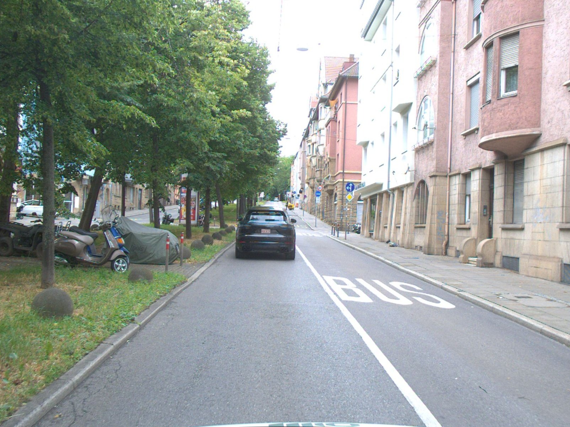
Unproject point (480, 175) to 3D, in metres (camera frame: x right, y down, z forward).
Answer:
(6.85, -1.27, 20.20)

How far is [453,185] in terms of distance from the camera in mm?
23159

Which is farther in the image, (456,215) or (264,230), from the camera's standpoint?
(456,215)

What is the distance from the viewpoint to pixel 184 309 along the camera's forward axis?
906 centimetres

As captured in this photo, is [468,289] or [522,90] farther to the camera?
[522,90]

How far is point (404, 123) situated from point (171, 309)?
73.2 feet

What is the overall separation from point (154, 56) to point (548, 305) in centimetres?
808

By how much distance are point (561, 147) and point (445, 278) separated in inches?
169

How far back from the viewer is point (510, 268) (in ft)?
56.7

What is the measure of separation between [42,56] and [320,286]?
22.4ft

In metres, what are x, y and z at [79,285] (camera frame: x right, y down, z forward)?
(-3.54, 1.19, 9.92)

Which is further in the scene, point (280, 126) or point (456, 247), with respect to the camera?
point (280, 126)

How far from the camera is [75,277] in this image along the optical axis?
423 inches

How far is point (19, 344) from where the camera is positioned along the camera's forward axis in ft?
18.1

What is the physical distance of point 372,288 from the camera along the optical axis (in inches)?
486

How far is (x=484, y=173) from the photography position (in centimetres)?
2006

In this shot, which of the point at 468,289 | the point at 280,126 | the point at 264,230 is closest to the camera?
the point at 468,289

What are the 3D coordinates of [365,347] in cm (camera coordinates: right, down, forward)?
(93, 148, 669)

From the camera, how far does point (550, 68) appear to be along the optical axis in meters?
15.4

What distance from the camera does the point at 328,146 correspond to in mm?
62698

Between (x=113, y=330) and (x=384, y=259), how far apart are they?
15.3 metres

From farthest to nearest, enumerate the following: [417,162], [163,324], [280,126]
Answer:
1. [280,126]
2. [417,162]
3. [163,324]

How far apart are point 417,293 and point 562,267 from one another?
15.0 feet
